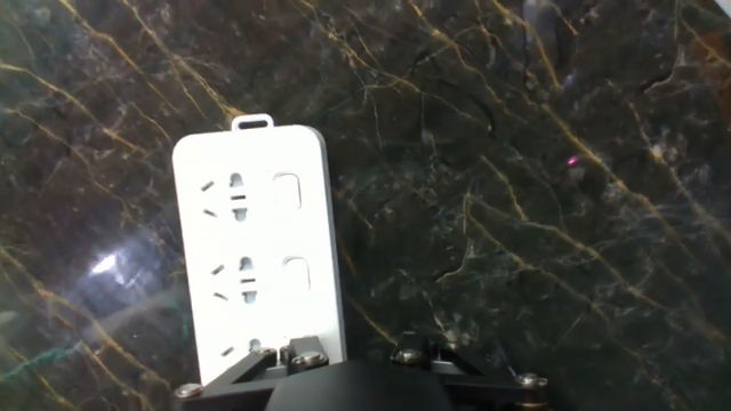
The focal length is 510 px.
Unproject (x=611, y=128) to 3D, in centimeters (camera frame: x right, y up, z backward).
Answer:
(12.5, 3.7, -26.6)

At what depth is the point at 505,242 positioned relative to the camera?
274 millimetres

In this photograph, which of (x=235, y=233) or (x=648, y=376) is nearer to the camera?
(x=235, y=233)

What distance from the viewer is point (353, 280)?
0.915 feet

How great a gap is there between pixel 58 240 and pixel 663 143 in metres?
0.324

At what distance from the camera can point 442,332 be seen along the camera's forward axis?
0.918ft

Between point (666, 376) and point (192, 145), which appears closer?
point (192, 145)

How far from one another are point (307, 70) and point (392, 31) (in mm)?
48

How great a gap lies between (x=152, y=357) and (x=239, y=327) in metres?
0.069

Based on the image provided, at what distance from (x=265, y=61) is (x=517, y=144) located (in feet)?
0.454

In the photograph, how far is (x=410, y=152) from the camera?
271 mm

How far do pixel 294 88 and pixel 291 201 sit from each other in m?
0.062

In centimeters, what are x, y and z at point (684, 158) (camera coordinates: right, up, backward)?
(16.3, 2.2, -26.7)

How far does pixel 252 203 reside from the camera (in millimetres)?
249

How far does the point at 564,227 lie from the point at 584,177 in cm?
2.8

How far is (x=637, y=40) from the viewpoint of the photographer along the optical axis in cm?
26.2

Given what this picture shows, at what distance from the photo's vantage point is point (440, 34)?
26.4cm

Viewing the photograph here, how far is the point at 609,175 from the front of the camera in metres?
0.269

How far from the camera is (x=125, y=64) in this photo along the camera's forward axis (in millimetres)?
271

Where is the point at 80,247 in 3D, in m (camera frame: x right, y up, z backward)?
(-0.157, -0.025, -0.282)

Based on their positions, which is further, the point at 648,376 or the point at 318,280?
the point at 648,376
